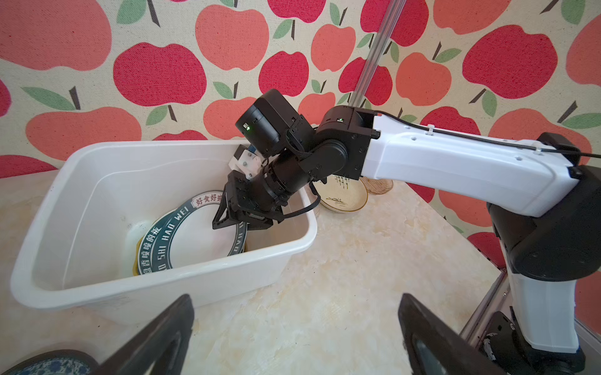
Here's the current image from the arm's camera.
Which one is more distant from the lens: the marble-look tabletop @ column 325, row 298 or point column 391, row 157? The marble-look tabletop @ column 325, row 298.
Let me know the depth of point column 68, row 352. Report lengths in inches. 11.3 inches.
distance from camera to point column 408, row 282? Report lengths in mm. 498 millimetres.
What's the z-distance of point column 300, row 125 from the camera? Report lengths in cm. 27.2 centimetres.
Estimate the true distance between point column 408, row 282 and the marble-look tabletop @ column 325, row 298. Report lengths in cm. 22.0 centimetres.
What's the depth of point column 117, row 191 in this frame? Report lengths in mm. 373 millimetres.
